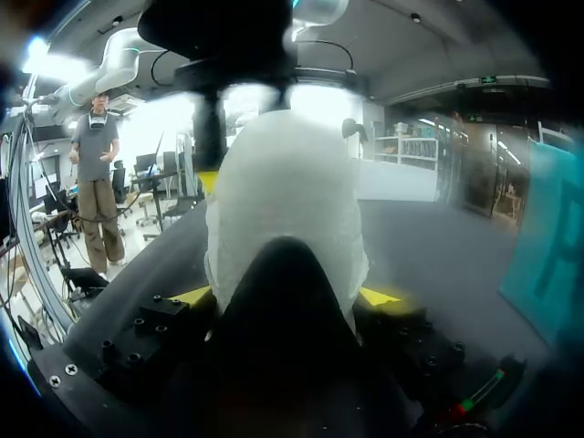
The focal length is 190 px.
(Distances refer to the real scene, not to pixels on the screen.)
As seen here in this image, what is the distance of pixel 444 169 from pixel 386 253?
356.4 cm

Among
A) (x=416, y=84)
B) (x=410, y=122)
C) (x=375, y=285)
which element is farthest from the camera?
(x=410, y=122)

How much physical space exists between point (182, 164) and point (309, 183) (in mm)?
2296

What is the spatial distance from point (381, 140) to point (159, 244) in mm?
5249

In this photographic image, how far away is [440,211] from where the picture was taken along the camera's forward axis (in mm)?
373

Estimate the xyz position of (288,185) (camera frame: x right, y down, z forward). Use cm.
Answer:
(0.1, -1.4, 7.4)

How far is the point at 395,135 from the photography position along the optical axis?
3569 millimetres

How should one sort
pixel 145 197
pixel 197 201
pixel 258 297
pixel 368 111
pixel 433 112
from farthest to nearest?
pixel 368 111 → pixel 433 112 → pixel 145 197 → pixel 197 201 → pixel 258 297

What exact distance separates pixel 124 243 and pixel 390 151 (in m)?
5.38

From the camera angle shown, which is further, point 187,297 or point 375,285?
point 375,285

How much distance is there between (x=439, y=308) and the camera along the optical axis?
105 mm

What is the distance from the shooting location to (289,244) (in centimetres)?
7.4

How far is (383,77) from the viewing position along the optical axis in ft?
10.06

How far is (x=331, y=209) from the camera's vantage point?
7.8 cm

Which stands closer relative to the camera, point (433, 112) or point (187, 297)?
point (187, 297)

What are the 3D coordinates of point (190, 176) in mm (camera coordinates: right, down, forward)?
(-1082, -510, 1953)

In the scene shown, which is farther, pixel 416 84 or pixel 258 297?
pixel 416 84

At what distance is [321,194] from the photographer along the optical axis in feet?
0.25

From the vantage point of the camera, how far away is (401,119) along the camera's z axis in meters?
3.82

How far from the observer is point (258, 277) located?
0.07 m

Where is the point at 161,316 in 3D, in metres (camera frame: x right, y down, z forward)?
(-0.053, 0.041, 0.063)

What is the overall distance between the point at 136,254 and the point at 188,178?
1.03m

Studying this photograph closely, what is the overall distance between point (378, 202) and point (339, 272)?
40.7 cm
